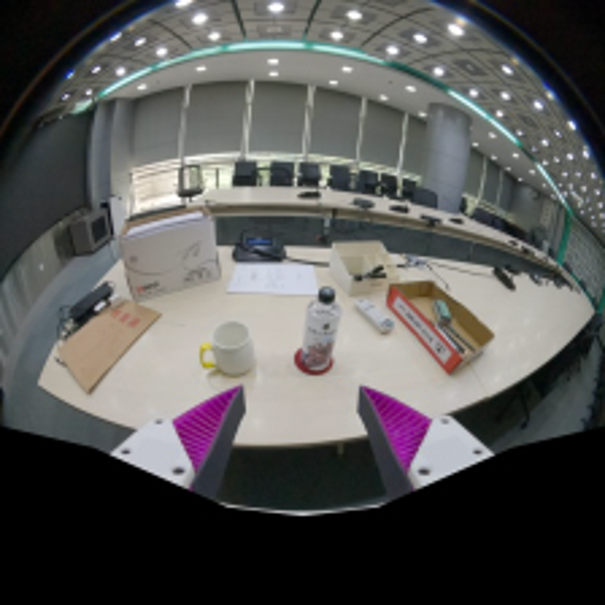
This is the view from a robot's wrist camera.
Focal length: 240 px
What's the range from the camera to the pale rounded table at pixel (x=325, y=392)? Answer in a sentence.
Relative to the camera, the pale rounded table at pixel (x=325, y=392) sits at a depth of 45.6 centimeters.
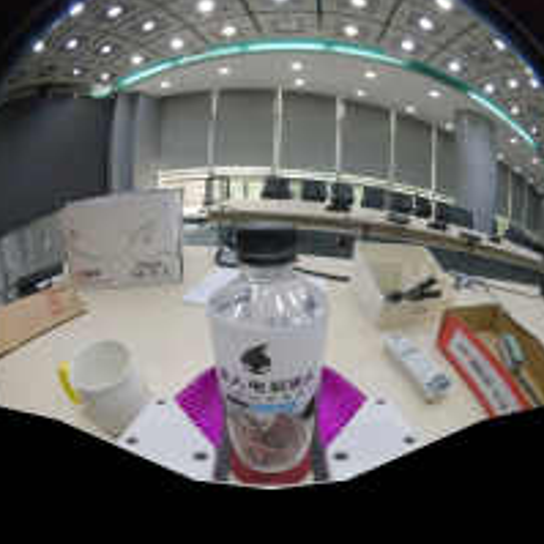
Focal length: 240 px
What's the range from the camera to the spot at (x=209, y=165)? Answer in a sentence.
Relative to the camera, the spot at (x=209, y=165) sits at a depth of 464.2 centimeters.
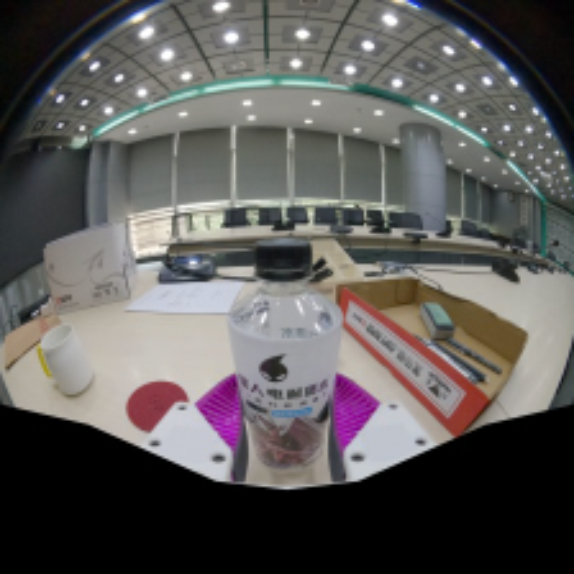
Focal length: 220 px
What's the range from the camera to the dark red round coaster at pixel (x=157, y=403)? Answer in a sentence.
Relative to the camera, the dark red round coaster at pixel (x=157, y=403) sits at a depth of 20.9 centimeters.
